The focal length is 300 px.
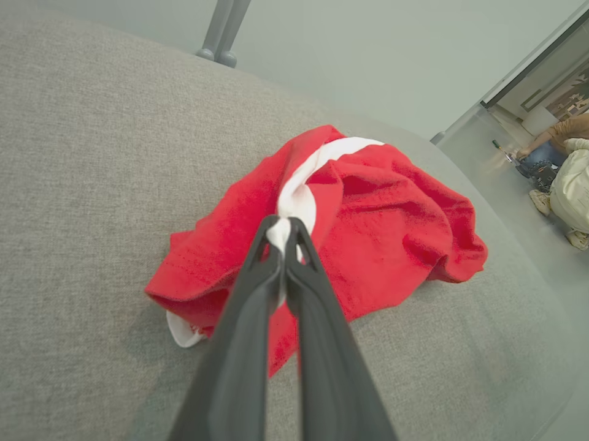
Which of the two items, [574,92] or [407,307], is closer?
[407,307]

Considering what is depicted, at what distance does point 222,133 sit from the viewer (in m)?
0.251

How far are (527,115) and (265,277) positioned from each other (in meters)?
4.851

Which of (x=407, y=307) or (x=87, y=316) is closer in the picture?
(x=87, y=316)

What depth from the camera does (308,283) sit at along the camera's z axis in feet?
0.248

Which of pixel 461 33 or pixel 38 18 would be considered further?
pixel 461 33

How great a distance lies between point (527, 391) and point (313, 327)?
1.181 feet

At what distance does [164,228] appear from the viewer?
17.1cm

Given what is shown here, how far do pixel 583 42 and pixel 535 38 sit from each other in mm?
3462

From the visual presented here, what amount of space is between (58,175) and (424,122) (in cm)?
117.5

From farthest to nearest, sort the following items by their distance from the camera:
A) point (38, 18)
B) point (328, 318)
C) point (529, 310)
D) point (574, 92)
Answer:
point (574, 92)
point (529, 310)
point (38, 18)
point (328, 318)

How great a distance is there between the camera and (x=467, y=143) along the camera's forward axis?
7.454 feet

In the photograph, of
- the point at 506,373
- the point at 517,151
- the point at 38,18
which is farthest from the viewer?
the point at 517,151

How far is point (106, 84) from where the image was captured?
213 mm

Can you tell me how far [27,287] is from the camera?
121mm

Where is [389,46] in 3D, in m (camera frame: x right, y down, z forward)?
(0.243, -0.446, 0.770)

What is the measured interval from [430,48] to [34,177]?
95.4 centimetres

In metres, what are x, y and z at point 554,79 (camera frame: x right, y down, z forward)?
(2.900, -1.581, 3.405)

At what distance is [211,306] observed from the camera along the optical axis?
0.127m

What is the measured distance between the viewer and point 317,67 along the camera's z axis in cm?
74.9

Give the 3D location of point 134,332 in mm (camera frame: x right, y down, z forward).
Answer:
(-75, 53, 136)

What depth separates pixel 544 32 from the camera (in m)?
0.908

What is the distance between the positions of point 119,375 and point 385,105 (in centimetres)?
100.0
